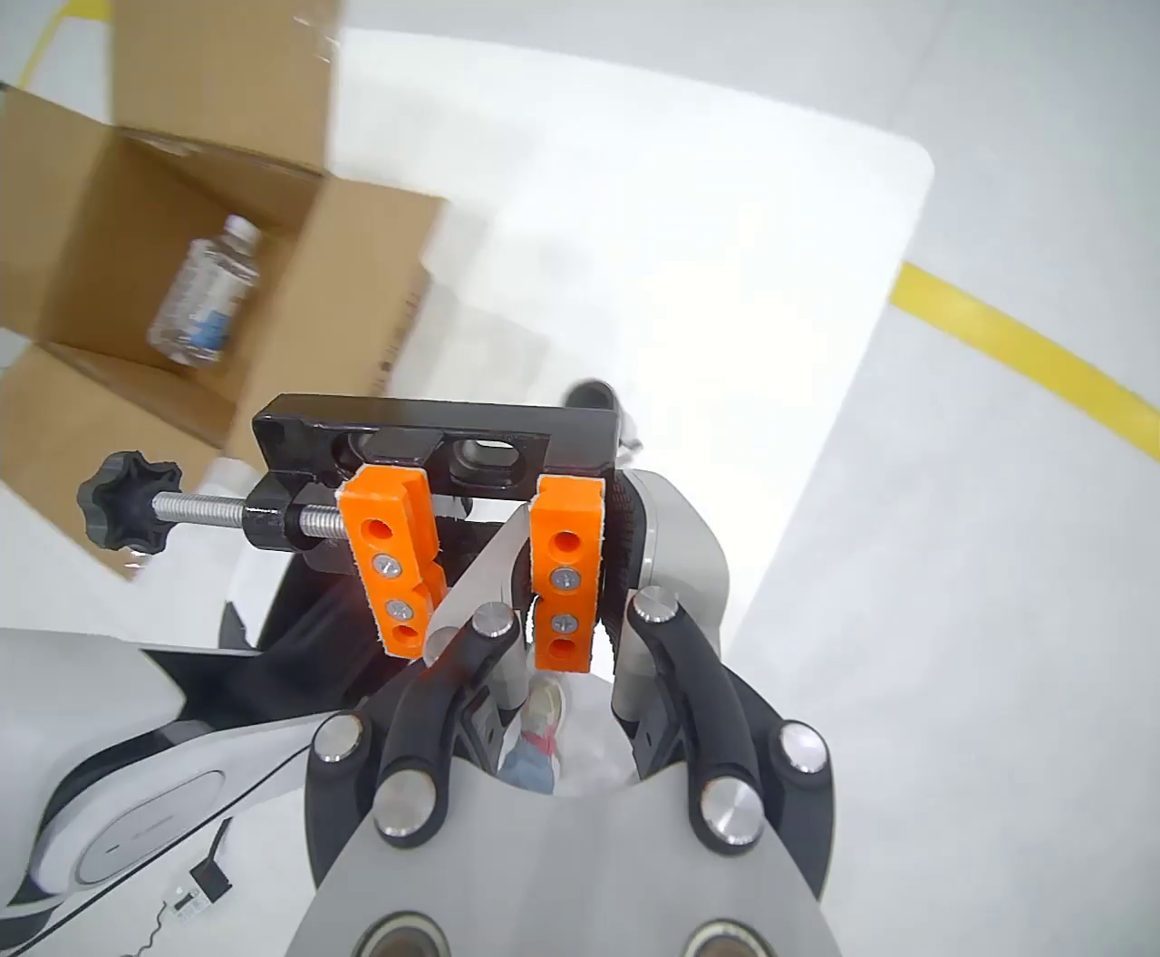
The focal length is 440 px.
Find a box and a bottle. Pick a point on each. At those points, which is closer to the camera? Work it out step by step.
Box: pixel (219, 88), depth: about 32.1 cm
Bottle: pixel (215, 277), depth: about 48.2 cm
Compare the depths: 32.1 < 48.2
Closer to the camera: box
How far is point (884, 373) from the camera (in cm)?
99.0
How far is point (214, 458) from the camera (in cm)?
34.4
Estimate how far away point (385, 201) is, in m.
0.302
